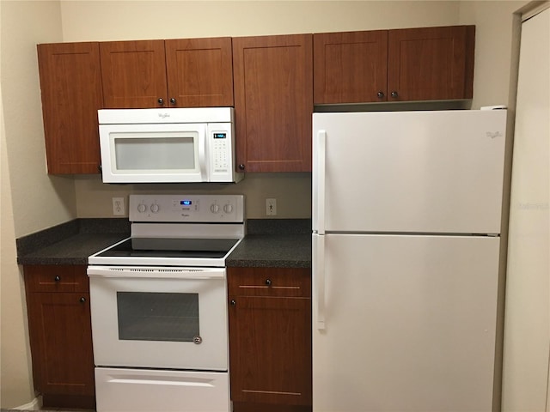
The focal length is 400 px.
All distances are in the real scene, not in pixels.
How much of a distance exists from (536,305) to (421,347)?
506mm

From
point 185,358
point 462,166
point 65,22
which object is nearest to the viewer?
point 462,166

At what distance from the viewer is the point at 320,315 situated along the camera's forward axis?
71.2 inches

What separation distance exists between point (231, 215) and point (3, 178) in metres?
1.22

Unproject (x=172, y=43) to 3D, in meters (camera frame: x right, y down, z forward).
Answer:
(-0.57, -0.90, 2.21)

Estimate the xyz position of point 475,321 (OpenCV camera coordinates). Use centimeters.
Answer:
(89, 51, 177)

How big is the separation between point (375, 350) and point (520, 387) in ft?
1.98

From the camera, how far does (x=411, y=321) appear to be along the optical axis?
1800mm

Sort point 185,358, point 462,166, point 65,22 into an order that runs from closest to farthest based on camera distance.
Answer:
1. point 462,166
2. point 185,358
3. point 65,22

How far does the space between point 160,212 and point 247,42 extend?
1.16 m

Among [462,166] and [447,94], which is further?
[447,94]

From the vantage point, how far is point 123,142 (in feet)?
7.38

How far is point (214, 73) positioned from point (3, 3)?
3.58 ft

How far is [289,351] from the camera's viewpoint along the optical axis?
207 centimetres

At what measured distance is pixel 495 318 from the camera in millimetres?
1759

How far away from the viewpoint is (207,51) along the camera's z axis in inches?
86.5

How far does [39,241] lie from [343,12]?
2215mm

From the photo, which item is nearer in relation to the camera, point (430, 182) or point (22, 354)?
point (430, 182)

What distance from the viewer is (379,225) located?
1.75 meters

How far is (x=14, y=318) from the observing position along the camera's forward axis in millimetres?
2154

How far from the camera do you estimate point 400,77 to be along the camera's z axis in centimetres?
214

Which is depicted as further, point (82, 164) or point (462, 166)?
point (82, 164)

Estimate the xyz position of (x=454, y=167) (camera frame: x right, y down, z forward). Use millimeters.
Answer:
(753, -161, 1679)
